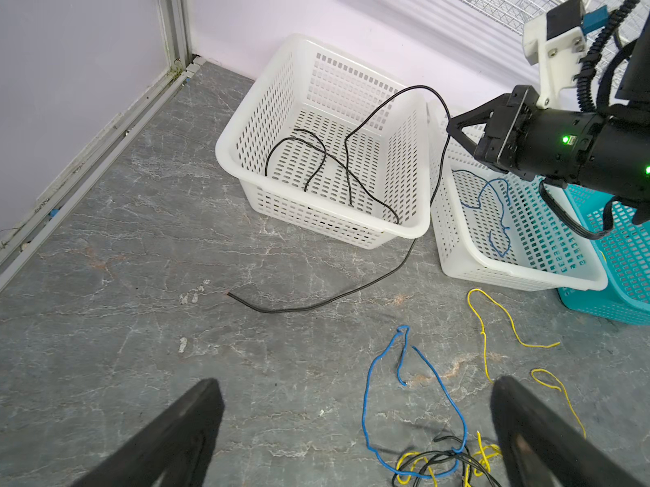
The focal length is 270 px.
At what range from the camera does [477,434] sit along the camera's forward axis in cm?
32.7

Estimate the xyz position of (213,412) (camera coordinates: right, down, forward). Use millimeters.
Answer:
(-36, 52, 95)

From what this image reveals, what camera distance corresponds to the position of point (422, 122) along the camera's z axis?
0.453 meters

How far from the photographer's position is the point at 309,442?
11.24 inches

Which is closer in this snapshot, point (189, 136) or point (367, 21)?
point (189, 136)

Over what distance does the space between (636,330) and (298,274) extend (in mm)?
684

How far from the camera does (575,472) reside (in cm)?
5.6

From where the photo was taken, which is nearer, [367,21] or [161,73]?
[367,21]

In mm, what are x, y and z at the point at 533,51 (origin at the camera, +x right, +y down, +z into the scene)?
(200, -172, 242)

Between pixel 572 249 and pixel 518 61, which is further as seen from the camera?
pixel 518 61

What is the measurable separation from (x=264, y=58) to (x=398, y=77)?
26.8 cm

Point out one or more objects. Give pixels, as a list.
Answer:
- black cable (285, 310)

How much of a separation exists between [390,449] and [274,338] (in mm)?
173

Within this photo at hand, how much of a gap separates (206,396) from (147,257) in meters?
0.299

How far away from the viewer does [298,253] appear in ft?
1.279

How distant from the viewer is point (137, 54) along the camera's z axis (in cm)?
47.7

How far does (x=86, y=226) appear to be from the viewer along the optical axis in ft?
1.115

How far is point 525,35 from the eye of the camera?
0.246m
